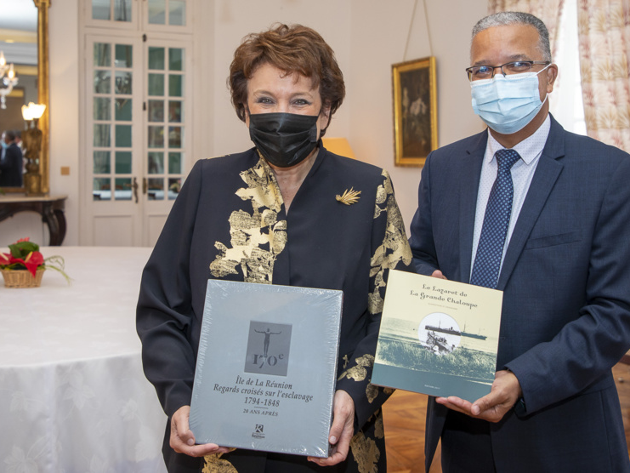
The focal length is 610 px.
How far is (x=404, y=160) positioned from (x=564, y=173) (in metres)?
5.27

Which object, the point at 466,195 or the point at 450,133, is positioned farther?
the point at 450,133

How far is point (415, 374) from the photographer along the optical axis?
4.21ft

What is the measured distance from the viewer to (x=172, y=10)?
7.80m

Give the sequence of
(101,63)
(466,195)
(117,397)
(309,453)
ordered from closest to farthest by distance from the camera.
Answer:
1. (309,453)
2. (466,195)
3. (117,397)
4. (101,63)

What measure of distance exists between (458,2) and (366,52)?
2.00 metres

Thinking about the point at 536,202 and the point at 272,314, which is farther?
the point at 536,202

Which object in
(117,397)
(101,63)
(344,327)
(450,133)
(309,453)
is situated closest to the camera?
(309,453)

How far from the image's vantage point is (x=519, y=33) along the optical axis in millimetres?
1551

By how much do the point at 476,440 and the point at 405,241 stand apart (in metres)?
0.59

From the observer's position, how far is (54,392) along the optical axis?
2039 millimetres

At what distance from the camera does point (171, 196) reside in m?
7.93

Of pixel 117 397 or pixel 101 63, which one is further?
pixel 101 63

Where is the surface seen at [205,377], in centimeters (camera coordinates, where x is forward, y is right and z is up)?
(121, -22, -28)

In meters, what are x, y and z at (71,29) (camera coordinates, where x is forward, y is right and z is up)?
(7.08, -2.83, 2.41)

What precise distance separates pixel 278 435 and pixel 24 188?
22.1 feet

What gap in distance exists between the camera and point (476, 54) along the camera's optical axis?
1621 mm

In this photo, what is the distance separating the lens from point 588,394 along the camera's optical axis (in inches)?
59.1

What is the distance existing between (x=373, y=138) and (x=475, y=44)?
5.99 meters

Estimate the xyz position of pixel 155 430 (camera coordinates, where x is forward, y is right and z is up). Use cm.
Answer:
(220, -58, -70)

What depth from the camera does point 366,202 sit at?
1.40 metres

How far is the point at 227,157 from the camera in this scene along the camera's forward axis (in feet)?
4.85

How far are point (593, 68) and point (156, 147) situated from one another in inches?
211
